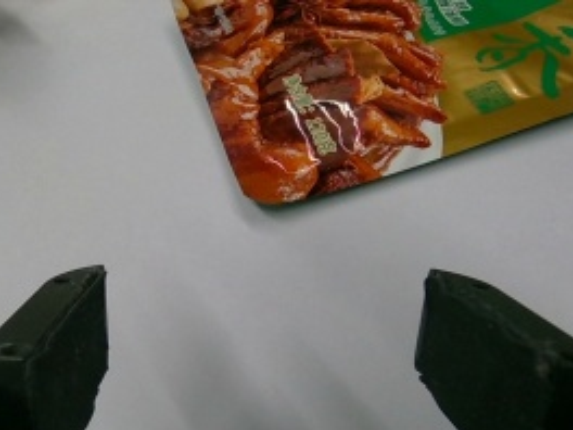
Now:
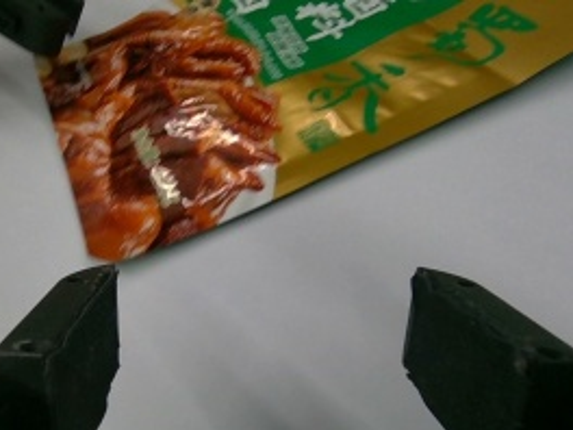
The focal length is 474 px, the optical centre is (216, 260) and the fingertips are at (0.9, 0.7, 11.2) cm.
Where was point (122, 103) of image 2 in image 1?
[270, 49]
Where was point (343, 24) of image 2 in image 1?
out of view
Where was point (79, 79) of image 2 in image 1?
[218, 24]
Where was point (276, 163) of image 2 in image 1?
[442, 122]
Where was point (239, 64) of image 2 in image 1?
[399, 17]
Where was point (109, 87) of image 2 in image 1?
[255, 33]
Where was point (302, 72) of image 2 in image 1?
[468, 31]
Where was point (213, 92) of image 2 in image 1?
[371, 44]
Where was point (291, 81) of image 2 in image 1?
[456, 39]
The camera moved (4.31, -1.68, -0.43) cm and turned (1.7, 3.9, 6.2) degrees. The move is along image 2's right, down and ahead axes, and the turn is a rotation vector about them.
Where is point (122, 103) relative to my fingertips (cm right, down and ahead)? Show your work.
In image 1: (270, 49)
Lens distortion: small
Without the rotation = (270, 49) rotated by (-1.7, -3.9, -6.2) degrees = (215, 64)
Disparity in x = 215 - 122 = 93 px
Pixels from centre = 215 - 216 = -1 px
Depth = (focal length * move right - pixels from centre * move ahead) / disparity = (474 * 4.31 - (-1) * (-0.43)) / 93 = (2042.94 - 0.43) / 93 = 2042.51 / 93 = 22.0 cm
Right of the camera = (x - centre x) * depth / focal length = (122 - 216) * 22.0 / 474 = -4.4 cm
Down from the camera = (y - centre y) * depth / focal length = (103 - 260) * 22.0 / 474 = -7.3 cm
Offset = (right, down, depth) - fingertips = (-4.4, -7.3, 22.0) - (0.9, 0.7, 11.2) = (-5.3, -8.0, 10.8) cm
Between the fingers? no
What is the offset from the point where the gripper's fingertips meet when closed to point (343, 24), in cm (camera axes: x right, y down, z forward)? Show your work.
In image 1: out of view, so can't triangulate
Estimated depth: about 22.3 cm
Right of the camera = (x - centre x) * depth / focal length = (343 - 216) * 22.3 / 474 = 6.0 cm
Down from the camera = (y - centre y) * depth / focal length = (24 - 260) * 22.3 / 474 = -11.1 cm
Offset = (right, down, depth) - fingertips = (6.0, -11.1, 22.3) - (0.9, 0.7, 11.2) = (5.1, -11.8, 11.1) cm
Between the fingers? no
